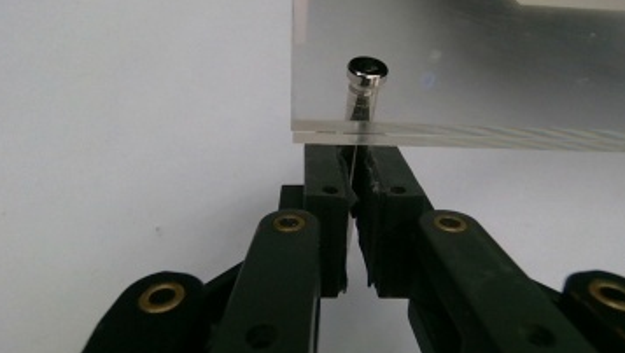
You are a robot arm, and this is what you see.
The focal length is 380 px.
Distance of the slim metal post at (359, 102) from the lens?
9.3 cm
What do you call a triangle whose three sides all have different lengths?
It is called a scalene triangle.
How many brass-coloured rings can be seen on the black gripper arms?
Four
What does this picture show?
A black mechanical gripper reaches toward a shiny metal post at a clear sheet, above a plain white surface.
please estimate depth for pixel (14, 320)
10.8 cm
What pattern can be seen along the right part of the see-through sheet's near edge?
It has fine, slanting streaks.
